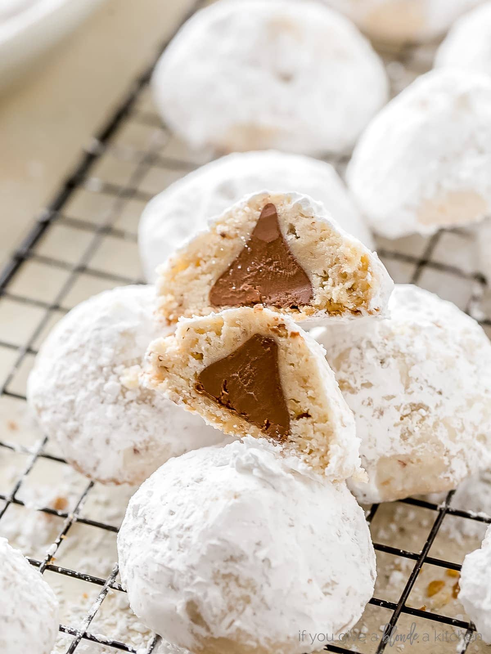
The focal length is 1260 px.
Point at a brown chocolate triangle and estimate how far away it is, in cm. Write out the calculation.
Location: (263, 271)
Edge pixels: (239, 305), (284, 240)
Span in the image = sqrt((284 - 239)^2 + (305 - 240)^2) = 79 px
Real span ≈ 1.5 cm
Depth = focal length * real span / span in the image = 1260 * 1.5 / 79 = 23.9 cm
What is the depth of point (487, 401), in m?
0.254
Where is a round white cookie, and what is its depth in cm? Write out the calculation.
Location: (232, 188)
Edge pixels: (140, 221), (340, 180)
Span in the image = sqrt((340 - 140)^2 + (221 - 180)^2) = 204 px
Real span ≈ 4.9 cm
Depth = focal length * real span / span in the image = 1260 * 4.9 / 204 = 30.3 cm
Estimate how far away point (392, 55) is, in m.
0.396
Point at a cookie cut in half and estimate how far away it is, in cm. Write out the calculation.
Location: (273, 264)
Edge pixels: (162, 266), (381, 264)
Span in the image = sqrt((381 - 162)^2 + (266 - 264)^2) = 219 px
Real span ≈ 4.2 cm
Depth = focal length * real span / span in the image = 1260 * 4.2 / 219 = 24.2 cm
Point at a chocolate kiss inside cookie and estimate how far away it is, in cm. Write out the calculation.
Location: (249, 386)
Edge pixels: (228, 354), (286, 435)
Span in the image = sqrt((286 - 228)^2 + (435 - 354)^2) = 100 px
Real span ≈ 1.8 cm
Depth = focal length * real span / span in the image = 1260 * 1.8 / 100 = 22.7 cm
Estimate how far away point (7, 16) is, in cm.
35.4
